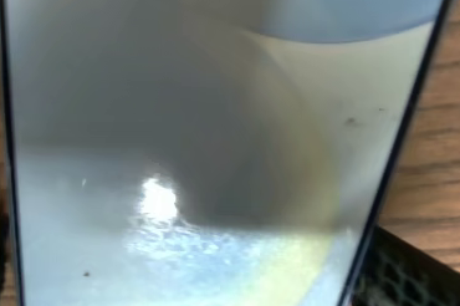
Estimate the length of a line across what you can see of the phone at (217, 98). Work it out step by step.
True span: about 8.2 cm
Edges: (3, 98), (417, 98)
Span in pixels = 417 - 3 = 414 px
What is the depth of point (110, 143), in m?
0.08
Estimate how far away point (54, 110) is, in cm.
7.9
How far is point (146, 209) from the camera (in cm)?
8.7
